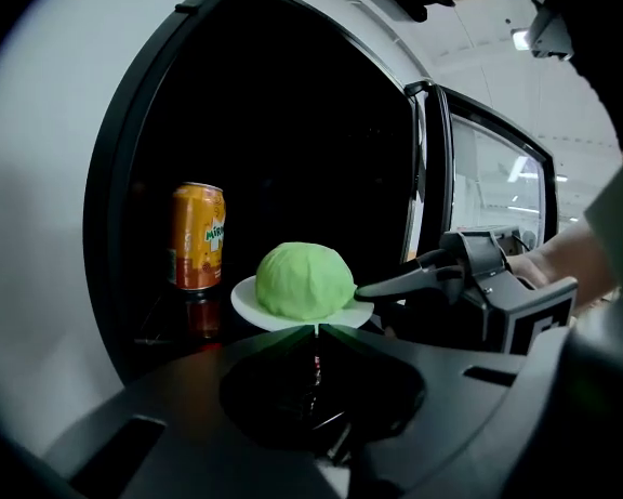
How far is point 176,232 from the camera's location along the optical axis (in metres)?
0.152

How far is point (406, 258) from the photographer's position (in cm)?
28.2

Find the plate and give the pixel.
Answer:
[248,300]

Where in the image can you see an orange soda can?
(198,236)

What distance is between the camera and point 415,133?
0.250 meters

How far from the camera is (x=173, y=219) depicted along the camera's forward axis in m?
0.150

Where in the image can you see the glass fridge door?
(490, 189)

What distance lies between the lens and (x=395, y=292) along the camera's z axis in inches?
5.47

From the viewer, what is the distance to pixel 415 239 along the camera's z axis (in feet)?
0.920
